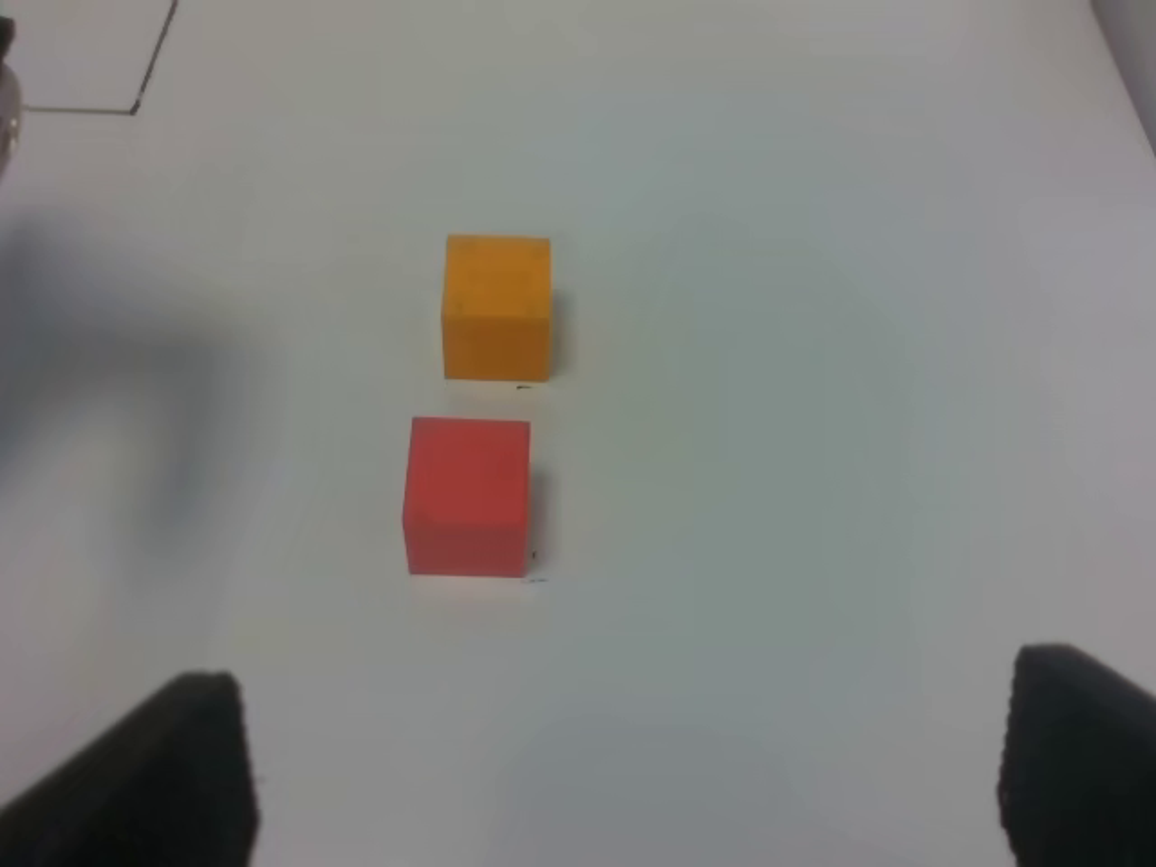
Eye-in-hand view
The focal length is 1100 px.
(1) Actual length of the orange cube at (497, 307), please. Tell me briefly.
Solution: At its longest, the orange cube at (497, 307) measures roughly 57 mm.
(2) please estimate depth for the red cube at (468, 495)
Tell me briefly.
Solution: The red cube at (468, 495) lies at roughly 362 mm from the camera.
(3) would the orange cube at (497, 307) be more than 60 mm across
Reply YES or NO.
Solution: NO
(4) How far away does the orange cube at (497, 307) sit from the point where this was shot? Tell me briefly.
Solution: From where the picture was taken, the orange cube at (497, 307) is about 411 mm away.
